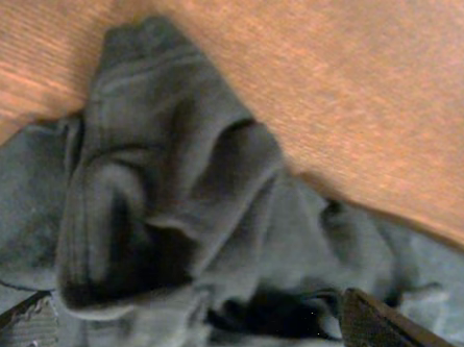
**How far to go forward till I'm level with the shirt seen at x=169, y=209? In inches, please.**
2.3 inches ahead.

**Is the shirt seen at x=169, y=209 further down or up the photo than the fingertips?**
In the photo, the shirt seen at x=169, y=209 appears further up.

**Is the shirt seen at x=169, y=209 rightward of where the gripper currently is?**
no

